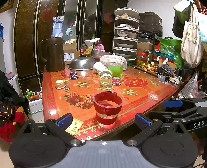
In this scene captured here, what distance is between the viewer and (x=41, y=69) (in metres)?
1.087

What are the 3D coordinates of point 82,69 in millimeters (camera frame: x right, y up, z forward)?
(-154, 158, 668)

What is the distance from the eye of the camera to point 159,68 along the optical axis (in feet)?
2.119

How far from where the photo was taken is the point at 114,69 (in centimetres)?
52.5

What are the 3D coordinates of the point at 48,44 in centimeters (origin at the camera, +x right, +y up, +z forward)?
(-38.4, 33.8, 54.1)

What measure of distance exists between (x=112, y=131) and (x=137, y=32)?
2.850ft

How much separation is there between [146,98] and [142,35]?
1068 millimetres

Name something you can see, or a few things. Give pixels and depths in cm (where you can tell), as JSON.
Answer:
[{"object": "mesh food cover", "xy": [113, 60]}, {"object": "green cup", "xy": [115, 71], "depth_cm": 52.3}]

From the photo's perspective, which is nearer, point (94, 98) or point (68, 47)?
point (94, 98)

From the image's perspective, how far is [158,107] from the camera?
1.183 ft

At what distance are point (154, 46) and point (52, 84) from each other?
1.296m

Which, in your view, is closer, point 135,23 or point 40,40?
point 135,23

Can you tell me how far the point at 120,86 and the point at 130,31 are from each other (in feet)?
1.943

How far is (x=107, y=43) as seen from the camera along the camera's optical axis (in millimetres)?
1532

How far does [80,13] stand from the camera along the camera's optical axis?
101.9 cm

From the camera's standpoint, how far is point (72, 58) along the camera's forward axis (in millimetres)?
822

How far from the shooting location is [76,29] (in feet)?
3.712

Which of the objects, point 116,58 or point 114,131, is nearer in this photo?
point 114,131
